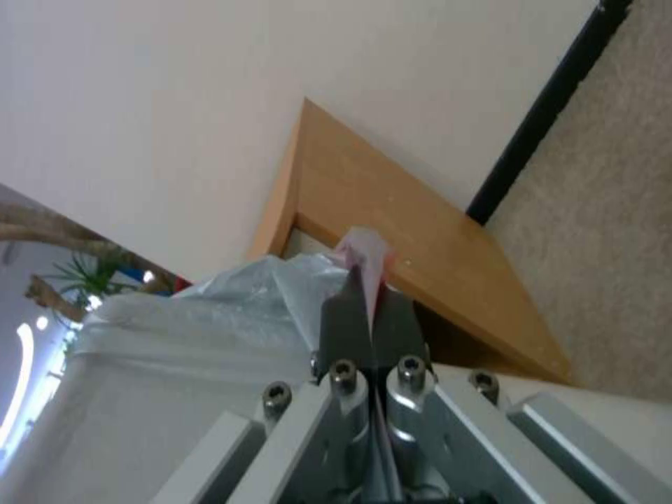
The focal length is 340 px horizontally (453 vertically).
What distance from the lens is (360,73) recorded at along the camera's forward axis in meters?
0.621

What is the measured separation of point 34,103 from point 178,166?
258 millimetres

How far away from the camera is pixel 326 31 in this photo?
1.939 feet

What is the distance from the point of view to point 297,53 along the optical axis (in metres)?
0.604

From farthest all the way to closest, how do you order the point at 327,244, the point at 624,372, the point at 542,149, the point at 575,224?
the point at 542,149, the point at 575,224, the point at 624,372, the point at 327,244

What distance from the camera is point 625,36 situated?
58.9 cm

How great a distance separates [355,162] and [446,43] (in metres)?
0.250

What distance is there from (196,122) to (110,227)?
27.9cm

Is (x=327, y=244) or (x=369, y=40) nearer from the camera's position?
(x=327, y=244)

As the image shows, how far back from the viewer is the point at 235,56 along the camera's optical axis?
0.602 m

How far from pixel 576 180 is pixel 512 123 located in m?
0.145

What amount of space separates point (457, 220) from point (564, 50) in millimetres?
298

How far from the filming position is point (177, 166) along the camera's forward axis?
0.680m

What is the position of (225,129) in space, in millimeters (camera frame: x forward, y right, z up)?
(654, -213, 179)

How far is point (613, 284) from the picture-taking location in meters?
0.478

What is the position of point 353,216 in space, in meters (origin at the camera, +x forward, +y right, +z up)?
(0.401, 0.018, 0.033)

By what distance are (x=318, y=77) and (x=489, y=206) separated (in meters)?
0.410

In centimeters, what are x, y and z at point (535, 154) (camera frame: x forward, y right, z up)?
(68.5, 39.7, 15.1)

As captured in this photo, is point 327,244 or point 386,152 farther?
point 386,152

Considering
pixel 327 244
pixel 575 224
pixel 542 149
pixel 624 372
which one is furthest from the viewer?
pixel 542 149

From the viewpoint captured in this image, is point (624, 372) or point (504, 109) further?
point (504, 109)

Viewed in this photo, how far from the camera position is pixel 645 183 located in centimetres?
48.7

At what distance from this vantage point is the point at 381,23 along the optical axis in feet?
1.933
